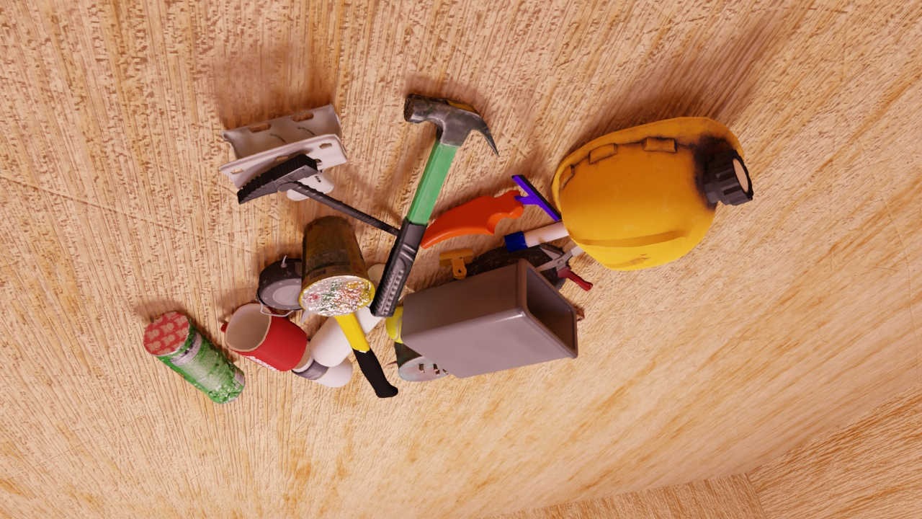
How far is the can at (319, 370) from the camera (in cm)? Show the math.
Edge pixels: (301, 358), (350, 379)
Real span across the line of sight ≈ 9.4 cm
Apparent span = √((350 − 301)² + (379 − 358)²) = 53 px
Focal length ≈ 660 px
Distance = focal length × real span ÷ apparent span = 660 × 9.4 ÷ 53 = 117.1 cm
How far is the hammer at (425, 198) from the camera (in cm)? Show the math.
Edge pixels: (425, 95), (385, 316)
Real span across the line of sight ≈ 28.2 cm
Apparent span = √((425 − 385)² + (316 − 95)²) = 225 px
Distance = focal length × real span ÷ apparent span = 660 × 28.2 ÷ 225 = 82.7 cm
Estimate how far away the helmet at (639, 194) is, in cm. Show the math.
Edge pixels: (562, 219), (746, 168)
Real span across the line of sight ≈ 24.8 cm
Apparent span = √((746 − 562)² + (219 − 168)²) = 191 px
Distance = focal length × real span ÷ apparent span = 660 × 24.8 ÷ 191 = 85.7 cm
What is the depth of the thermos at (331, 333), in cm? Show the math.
Edge pixels: (384, 266), (311, 355)
Real span across the line of sight ≈ 18.5 cm
Apparent span = √((384 − 311)² + (355 − 266)²) = 115 px
Distance = focal length × real span ÷ apparent span = 660 × 18.5 ÷ 115 = 106.2 cm
